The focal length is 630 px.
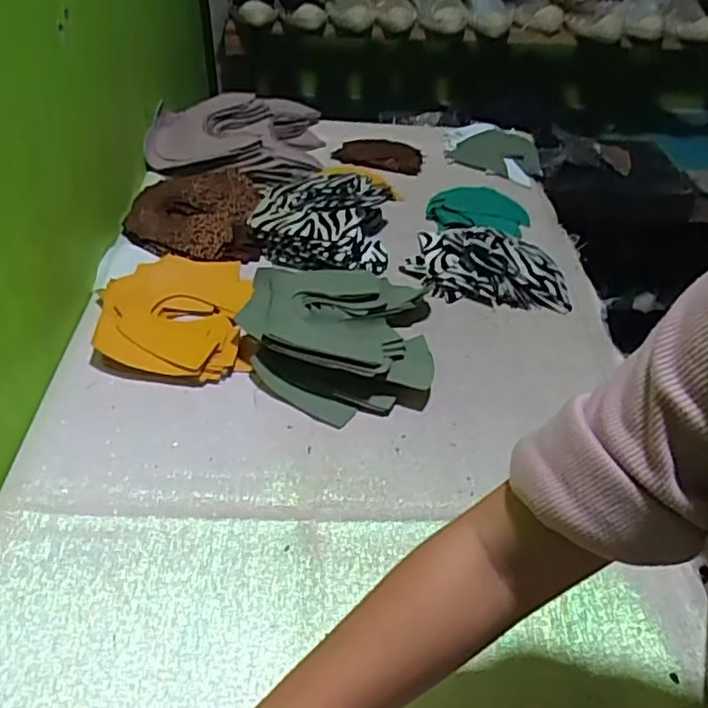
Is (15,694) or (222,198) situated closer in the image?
(15,694)

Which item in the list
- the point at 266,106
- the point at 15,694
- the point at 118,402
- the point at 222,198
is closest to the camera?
the point at 15,694

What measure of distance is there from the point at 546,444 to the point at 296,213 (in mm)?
572

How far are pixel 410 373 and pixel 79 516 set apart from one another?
0.34m

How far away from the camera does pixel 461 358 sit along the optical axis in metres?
0.72

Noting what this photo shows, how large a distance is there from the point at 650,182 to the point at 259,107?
0.82 metres

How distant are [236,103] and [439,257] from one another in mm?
424

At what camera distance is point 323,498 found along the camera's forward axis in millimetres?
576

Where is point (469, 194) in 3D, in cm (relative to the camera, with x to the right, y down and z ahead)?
(17.4, -24.2, 95.9)

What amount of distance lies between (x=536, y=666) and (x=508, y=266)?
464mm

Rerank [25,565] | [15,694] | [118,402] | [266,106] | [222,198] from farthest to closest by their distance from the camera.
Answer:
1. [266,106]
2. [222,198]
3. [118,402]
4. [25,565]
5. [15,694]

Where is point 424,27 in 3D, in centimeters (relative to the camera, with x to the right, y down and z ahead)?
(13.3, -62.0, 119.3)

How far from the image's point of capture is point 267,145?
3.083 ft

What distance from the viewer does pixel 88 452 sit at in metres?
0.59

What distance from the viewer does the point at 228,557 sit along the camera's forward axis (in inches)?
20.83

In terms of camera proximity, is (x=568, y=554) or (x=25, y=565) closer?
(x=568, y=554)

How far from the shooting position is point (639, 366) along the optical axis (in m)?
0.30

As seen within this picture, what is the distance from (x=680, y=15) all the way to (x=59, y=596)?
130.6 cm

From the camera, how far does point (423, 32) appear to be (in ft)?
3.96

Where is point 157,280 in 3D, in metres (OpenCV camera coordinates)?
(-0.231, -0.087, 0.739)

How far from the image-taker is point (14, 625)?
47.5 centimetres

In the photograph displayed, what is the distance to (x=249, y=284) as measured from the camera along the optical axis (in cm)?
76.7
